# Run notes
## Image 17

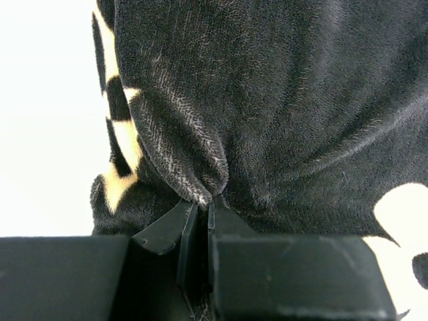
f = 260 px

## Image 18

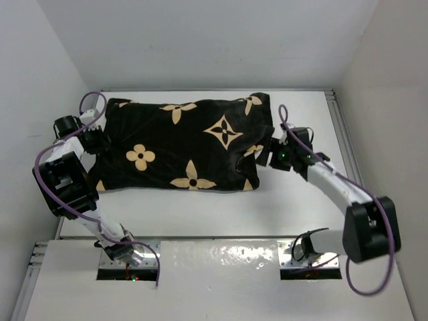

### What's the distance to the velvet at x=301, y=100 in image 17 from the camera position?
14.2 cm

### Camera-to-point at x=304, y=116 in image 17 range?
14.3 cm

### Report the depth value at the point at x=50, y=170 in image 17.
19.9 cm

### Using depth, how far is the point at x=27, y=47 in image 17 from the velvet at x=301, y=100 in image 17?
19.2 cm

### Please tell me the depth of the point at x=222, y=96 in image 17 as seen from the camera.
14.0 cm

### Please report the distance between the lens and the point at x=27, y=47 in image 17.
18.4 cm

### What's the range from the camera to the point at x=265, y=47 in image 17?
13.7 cm

